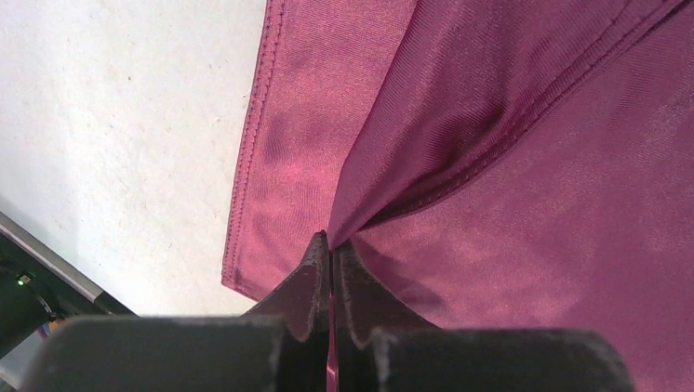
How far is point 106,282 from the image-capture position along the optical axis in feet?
1.024

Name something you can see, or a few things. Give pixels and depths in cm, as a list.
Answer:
- cloth (544,202): 13.9 cm

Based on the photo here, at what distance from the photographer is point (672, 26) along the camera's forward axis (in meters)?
0.101

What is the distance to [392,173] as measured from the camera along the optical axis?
0.440 feet

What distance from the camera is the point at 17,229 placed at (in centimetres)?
31.9

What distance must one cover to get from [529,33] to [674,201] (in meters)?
0.069

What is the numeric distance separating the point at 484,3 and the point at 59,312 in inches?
16.21

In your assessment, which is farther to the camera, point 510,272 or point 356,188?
point 510,272

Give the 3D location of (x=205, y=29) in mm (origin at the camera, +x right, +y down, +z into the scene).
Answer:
(-55, -64, 152)

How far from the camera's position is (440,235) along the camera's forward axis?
16.1 centimetres

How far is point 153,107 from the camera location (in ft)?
0.608

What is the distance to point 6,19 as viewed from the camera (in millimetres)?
192

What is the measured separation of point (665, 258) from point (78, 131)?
10.82 inches

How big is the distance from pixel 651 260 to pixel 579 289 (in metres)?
0.027

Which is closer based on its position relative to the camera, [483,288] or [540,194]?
[540,194]

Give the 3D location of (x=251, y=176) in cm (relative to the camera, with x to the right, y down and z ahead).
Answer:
(-4.4, -0.9, 18.5)

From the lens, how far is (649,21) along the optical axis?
10.2cm

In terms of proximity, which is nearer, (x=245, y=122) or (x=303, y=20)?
(x=303, y=20)
